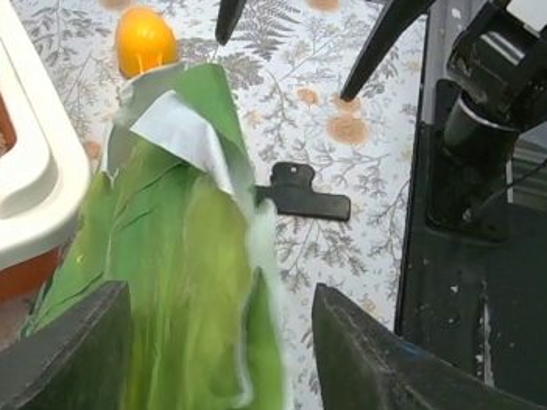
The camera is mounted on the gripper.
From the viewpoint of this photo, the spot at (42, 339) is four inches away.
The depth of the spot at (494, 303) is nineteen inches.
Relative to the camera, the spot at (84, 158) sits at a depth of fifteen inches.
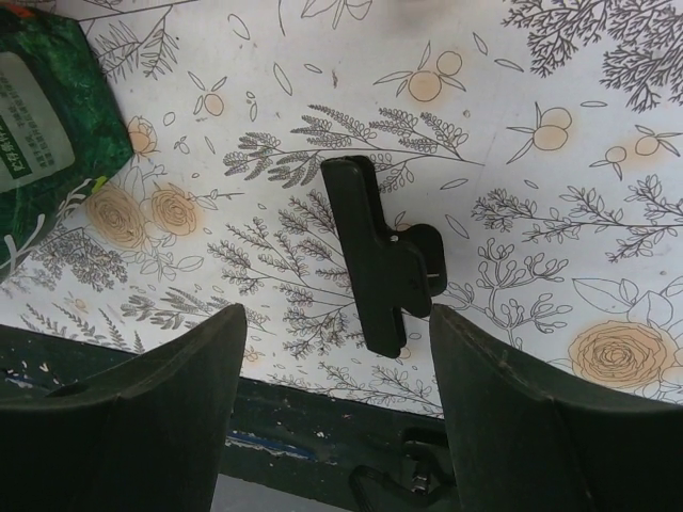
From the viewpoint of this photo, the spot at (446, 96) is six inches away.
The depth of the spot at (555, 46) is five inches.
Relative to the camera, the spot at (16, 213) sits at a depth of seven inches.
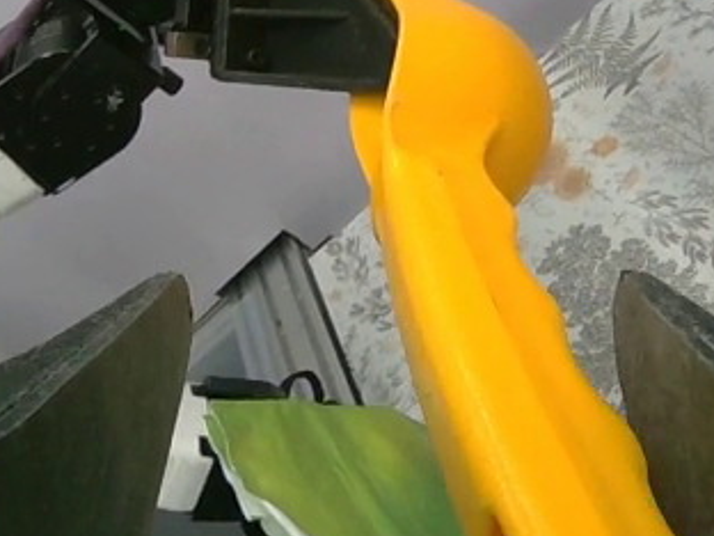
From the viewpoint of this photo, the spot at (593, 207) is twenty-six inches away.
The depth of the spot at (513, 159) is eight inches.
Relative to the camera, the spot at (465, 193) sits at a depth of seven inches.
